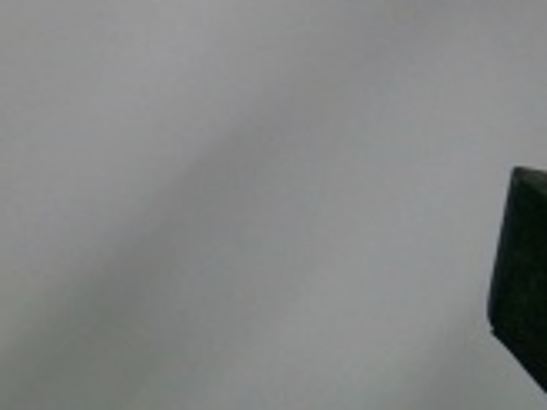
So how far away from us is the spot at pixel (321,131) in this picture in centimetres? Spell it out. eighteen centimetres
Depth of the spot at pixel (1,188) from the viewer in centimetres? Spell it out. sixteen centimetres
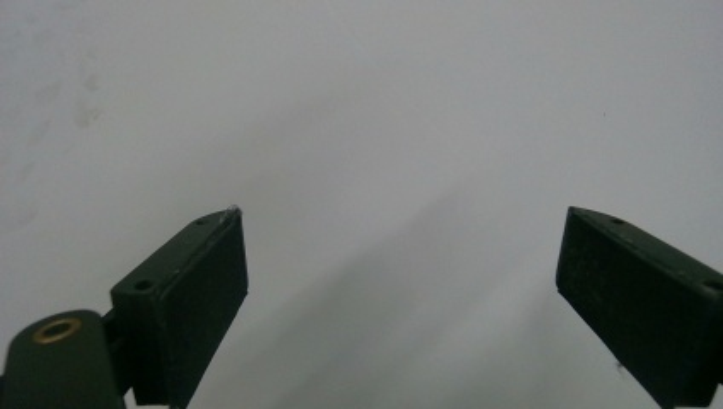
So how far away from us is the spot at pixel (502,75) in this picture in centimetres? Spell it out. nineteen centimetres
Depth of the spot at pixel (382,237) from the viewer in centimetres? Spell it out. fifteen centimetres
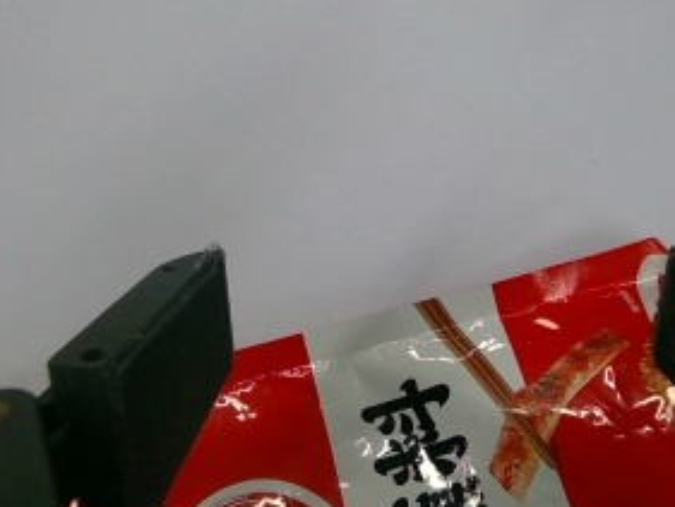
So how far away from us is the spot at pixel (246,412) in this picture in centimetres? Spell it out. fifteen centimetres
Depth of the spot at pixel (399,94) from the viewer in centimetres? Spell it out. twenty centimetres
